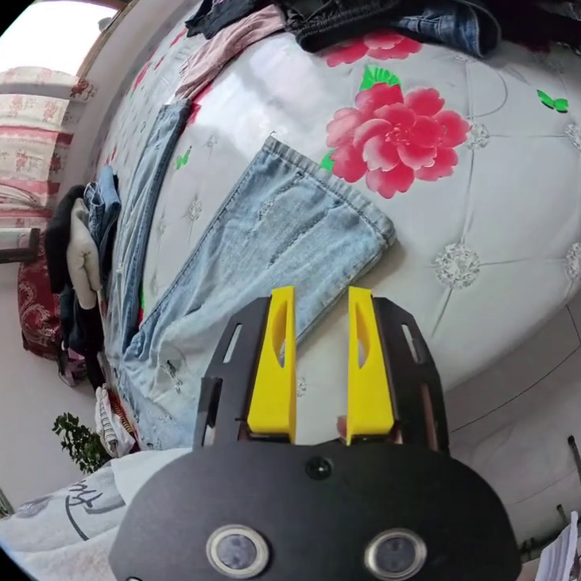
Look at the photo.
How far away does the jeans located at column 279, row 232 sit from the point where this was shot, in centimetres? ~23.3 centimetres
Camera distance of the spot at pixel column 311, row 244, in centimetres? ~21.2 centimetres
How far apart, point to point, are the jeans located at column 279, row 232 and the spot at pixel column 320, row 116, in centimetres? ~14.6 centimetres
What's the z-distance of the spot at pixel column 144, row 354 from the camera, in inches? ~18.5 inches
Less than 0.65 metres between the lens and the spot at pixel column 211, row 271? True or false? true
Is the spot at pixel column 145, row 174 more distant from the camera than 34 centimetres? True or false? true
